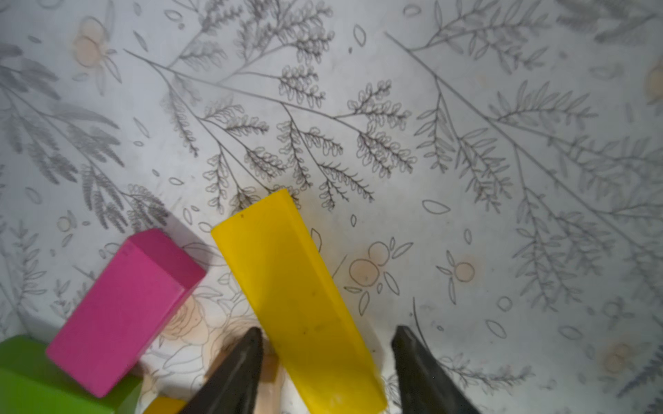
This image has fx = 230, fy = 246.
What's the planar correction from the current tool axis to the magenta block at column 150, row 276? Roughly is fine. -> Left by 0.07 m, up by 0.03 m.
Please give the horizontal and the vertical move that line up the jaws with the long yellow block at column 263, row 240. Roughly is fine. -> Left by 0.02 m, up by 0.04 m.
